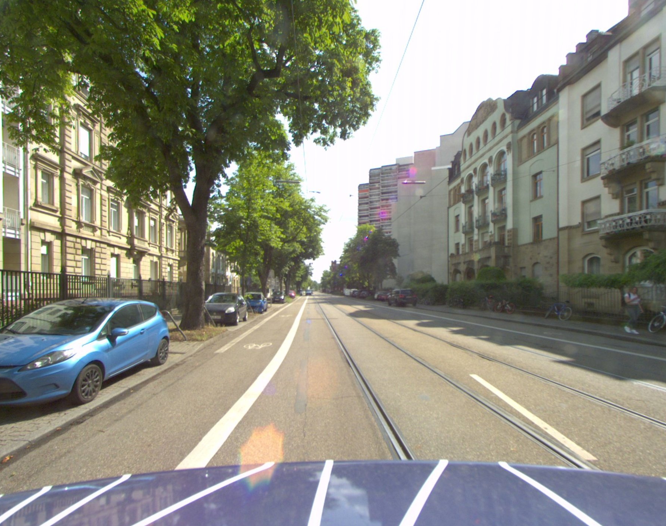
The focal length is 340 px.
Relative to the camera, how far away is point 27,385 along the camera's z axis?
13.3 feet

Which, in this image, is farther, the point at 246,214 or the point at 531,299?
the point at 531,299

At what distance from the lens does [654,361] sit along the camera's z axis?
25.6 ft

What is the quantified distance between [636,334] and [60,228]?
1061 inches

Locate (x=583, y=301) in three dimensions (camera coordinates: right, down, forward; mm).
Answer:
(16588, 2640, 22449)

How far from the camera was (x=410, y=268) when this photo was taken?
72200mm

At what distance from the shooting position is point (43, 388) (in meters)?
4.15

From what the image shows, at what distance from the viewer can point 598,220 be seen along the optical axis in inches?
884

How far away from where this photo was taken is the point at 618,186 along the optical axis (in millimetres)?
19780

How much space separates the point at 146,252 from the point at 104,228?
5300mm

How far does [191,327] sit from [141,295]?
270 inches

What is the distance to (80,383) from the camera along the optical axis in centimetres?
460

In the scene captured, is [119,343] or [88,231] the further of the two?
[88,231]

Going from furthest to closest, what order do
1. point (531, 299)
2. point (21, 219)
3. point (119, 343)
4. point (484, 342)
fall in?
1. point (531, 299)
2. point (21, 219)
3. point (484, 342)
4. point (119, 343)

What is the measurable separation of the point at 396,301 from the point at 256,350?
24.5 m

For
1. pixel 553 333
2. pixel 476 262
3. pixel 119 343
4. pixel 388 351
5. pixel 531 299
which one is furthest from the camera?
pixel 476 262

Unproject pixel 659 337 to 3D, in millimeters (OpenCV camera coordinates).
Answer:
(10748, 2485, 11032)

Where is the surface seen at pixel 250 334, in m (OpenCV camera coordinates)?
(-3.25, 2.83, 13.01)

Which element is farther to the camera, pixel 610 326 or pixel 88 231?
pixel 88 231

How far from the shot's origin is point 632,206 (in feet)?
65.3

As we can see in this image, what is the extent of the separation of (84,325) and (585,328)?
16736mm

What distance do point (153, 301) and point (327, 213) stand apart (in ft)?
46.7

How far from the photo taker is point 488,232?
1367 inches
